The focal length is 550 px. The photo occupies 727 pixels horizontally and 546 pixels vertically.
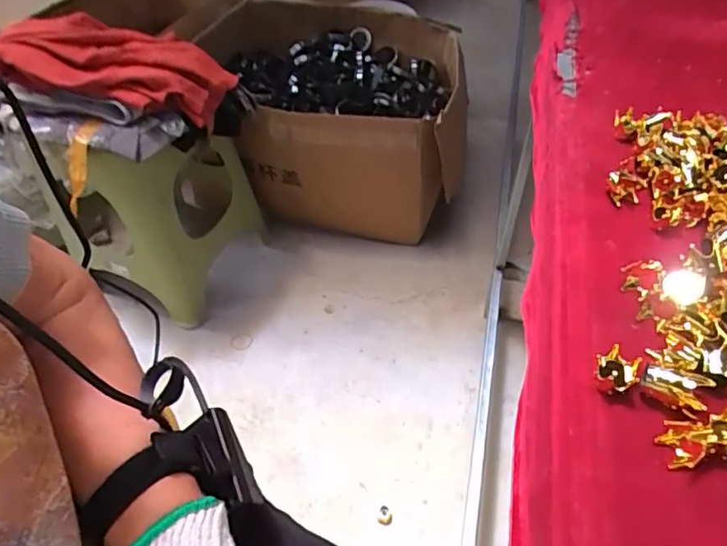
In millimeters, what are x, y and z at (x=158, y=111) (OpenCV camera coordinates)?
(-350, -276, 967)

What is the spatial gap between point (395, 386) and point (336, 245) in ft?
1.431

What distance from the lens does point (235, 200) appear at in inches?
54.12

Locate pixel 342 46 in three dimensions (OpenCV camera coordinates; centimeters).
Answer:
(-5.4, -58.7, 142.4)

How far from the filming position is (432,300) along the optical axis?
1.351 m

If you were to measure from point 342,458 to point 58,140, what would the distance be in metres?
0.769

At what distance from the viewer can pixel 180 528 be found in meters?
0.303

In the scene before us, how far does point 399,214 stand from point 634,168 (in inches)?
36.93

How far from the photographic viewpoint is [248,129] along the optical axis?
1.221 m

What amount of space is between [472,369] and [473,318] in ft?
0.508

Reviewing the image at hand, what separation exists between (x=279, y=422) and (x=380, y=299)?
0.401 m

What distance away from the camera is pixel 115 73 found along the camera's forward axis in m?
0.931

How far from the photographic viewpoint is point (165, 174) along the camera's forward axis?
1036 mm

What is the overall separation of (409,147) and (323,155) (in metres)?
0.199

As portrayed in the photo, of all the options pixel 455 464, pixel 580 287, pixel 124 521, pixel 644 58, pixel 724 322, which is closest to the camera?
pixel 124 521

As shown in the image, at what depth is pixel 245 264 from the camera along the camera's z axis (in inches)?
54.32

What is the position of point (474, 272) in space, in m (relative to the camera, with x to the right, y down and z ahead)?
(0.281, -0.002, 1.376)

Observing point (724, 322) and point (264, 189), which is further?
point (264, 189)

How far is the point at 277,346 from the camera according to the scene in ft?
4.144

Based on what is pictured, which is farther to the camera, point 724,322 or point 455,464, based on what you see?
point 455,464

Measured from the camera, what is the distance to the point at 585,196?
478 millimetres

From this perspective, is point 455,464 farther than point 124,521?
Yes

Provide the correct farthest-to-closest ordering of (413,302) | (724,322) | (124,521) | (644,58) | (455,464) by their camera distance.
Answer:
(413,302) > (455,464) > (644,58) > (724,322) > (124,521)
